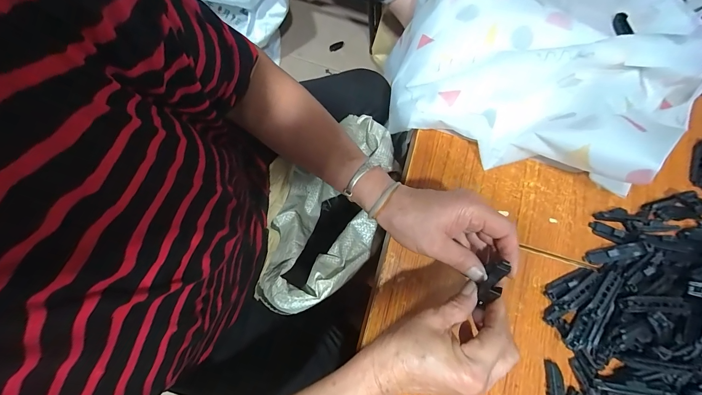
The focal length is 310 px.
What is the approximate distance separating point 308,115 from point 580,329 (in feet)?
1.341

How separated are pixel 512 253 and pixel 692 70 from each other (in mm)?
413

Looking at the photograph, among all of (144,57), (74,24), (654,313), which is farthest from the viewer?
(654,313)

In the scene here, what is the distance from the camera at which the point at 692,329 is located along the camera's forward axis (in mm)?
355

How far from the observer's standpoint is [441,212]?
0.913ft

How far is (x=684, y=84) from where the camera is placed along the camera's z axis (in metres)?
0.446

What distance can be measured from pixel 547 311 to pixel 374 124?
0.377 meters

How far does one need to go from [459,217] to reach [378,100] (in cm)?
36.1

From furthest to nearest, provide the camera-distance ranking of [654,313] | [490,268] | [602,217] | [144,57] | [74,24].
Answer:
[602,217] > [654,313] > [490,268] > [144,57] > [74,24]

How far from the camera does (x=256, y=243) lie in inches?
17.34

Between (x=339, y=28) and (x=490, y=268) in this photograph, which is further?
(x=339, y=28)

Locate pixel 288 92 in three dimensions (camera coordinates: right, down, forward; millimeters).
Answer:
(-67, -111, 327)

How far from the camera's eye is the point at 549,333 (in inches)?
15.32

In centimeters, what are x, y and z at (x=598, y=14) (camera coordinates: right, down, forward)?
(38.8, -28.5, 48.2)

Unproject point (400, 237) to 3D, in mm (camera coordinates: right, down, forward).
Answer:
(47, 38, 296)

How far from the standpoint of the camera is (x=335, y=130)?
1.061 feet

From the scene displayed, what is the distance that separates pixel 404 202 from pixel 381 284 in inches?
5.40

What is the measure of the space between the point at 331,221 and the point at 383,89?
38.8 centimetres

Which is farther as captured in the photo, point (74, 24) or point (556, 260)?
point (556, 260)

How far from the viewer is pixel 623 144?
304 mm

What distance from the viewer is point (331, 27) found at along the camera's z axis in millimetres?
1065

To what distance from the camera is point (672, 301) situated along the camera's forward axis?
365mm

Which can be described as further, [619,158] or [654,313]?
[654,313]
